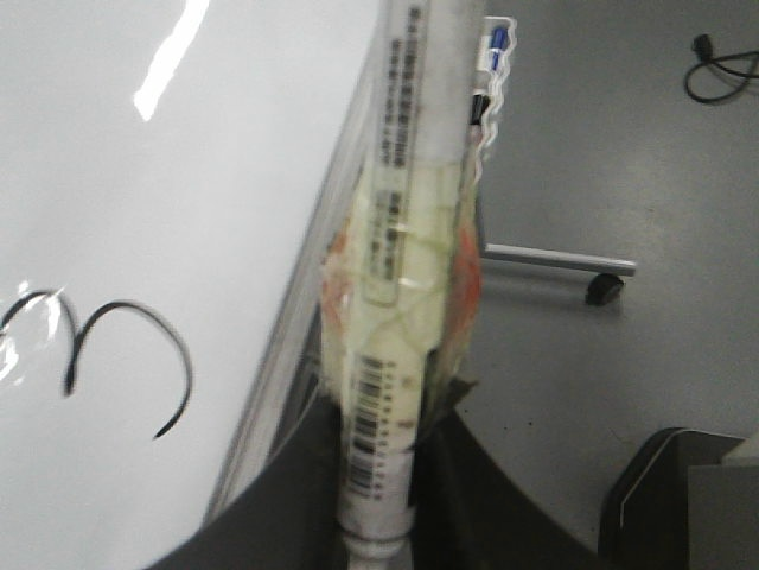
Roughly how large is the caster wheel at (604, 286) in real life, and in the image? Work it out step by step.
True span: about 6.0 cm
Opposite edges: (604, 273), (604, 304)
Span in pixels = 304 - 273 = 31 px
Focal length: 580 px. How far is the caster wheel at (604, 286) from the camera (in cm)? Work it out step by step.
Depth = focal length * true span / span in pixels = 580 * 6.0 / 31 = 112.3 cm
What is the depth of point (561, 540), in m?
0.067
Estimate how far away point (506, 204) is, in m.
1.303
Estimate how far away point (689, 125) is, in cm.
133.3
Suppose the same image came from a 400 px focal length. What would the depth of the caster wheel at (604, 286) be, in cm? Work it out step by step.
Depth = focal length * true span / span in pixels = 400 * 6.0 / 31 = 77.4 cm
